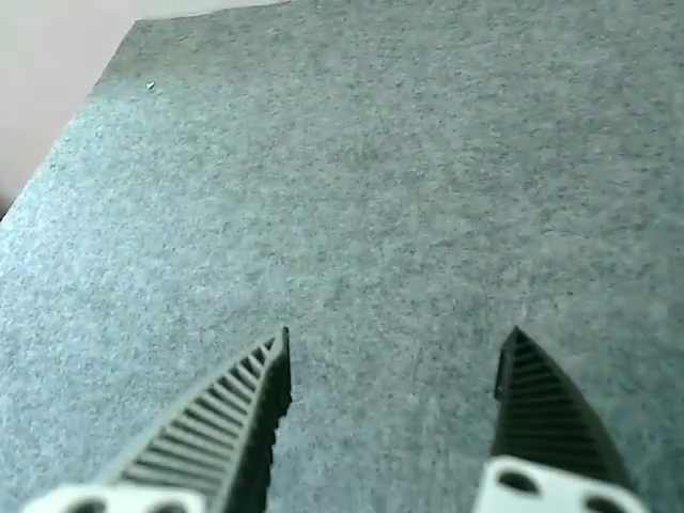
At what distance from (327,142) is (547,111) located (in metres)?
0.14

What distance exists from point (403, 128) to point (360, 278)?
0.378 ft

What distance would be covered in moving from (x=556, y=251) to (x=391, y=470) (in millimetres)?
134

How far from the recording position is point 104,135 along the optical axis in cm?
45.2

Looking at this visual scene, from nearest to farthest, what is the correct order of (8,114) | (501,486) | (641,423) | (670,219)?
1. (501,486)
2. (641,423)
3. (670,219)
4. (8,114)

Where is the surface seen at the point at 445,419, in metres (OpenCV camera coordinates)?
(0.048, 0.074, 0.222)

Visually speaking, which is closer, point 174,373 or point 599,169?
point 599,169

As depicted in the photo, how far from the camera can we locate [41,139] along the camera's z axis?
86.9 centimetres

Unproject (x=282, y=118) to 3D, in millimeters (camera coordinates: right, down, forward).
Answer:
(-46, -109, 378)

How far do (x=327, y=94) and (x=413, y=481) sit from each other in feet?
0.92

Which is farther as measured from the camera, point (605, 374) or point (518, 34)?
point (518, 34)

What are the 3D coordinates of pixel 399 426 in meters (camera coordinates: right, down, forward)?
(0.027, 0.080, 0.227)

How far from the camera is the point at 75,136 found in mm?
469

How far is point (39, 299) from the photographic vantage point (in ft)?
1.18

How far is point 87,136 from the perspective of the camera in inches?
18.15

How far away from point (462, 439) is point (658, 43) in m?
0.26

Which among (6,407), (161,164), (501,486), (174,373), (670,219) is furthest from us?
(161,164)

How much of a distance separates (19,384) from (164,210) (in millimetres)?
151

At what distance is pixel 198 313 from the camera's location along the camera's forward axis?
0.30 meters

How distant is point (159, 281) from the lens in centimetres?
32.8

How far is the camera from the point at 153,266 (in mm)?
338

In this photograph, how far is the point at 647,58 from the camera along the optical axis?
0.945 feet

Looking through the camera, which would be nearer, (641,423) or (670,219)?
(641,423)
